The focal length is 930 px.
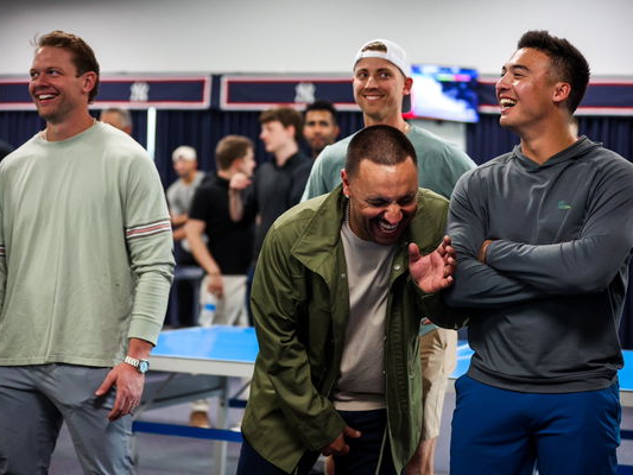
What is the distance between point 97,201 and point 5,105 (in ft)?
34.4

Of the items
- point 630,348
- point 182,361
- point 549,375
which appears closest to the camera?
point 549,375

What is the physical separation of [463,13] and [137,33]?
13.6ft

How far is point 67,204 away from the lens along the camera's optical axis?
2751 mm

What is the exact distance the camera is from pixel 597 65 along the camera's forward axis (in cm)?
1033

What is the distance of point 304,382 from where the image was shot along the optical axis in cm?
251

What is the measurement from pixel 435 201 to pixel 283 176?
3.13 meters

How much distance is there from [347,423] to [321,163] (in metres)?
1.20

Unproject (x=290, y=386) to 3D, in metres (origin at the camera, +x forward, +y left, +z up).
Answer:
(2.52, 0.07, -0.40)

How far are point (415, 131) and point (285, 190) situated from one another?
239cm

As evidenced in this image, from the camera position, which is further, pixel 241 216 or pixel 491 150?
pixel 491 150

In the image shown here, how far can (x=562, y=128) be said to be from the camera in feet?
8.25

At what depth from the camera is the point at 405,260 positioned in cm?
250

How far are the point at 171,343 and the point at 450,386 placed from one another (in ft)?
5.40

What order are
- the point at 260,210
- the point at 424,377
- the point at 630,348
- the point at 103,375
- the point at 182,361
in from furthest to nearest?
the point at 630,348, the point at 260,210, the point at 182,361, the point at 424,377, the point at 103,375

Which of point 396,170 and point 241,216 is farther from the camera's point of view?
point 241,216

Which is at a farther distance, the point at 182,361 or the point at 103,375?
the point at 182,361

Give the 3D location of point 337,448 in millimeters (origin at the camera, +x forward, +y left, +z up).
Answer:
(2513, -58, -567)

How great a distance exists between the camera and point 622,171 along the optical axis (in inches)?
93.4

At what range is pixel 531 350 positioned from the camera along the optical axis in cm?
233

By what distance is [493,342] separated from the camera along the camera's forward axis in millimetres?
2414

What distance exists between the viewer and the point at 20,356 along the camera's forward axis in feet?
8.95

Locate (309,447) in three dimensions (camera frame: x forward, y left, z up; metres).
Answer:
(2.54, 0.02, -0.57)
